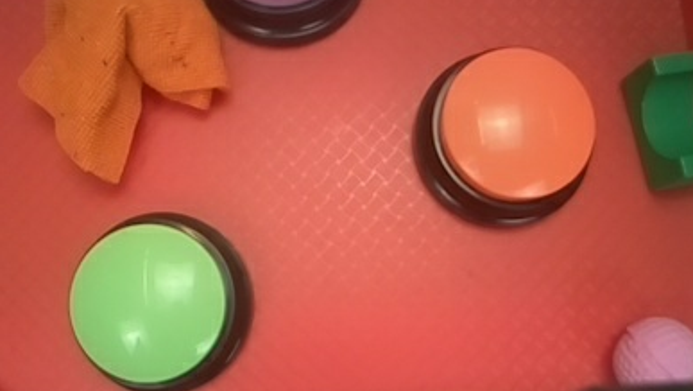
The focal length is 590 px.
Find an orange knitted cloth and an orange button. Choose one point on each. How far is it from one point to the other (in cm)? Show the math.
Orange knitted cloth: pixel (120, 45), depth ≈ 27.5 cm
Orange button: pixel (514, 126), depth ≈ 27.1 cm
Gap across the image ≈ 18.9 cm
Depth gap = 27.5 - 27.1 = 0.4 cm
Distance = sqrt(gap across the image^2 + depth gap^2) = sqrt(18.9^2 + 0.4^2) = 18.9 cm
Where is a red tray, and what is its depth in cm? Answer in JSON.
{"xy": [333, 189], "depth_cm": 30.2}
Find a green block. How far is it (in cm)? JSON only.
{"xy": [672, 117], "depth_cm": 29.4}
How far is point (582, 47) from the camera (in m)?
0.313
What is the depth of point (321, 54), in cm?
30.7
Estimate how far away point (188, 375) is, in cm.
26.0
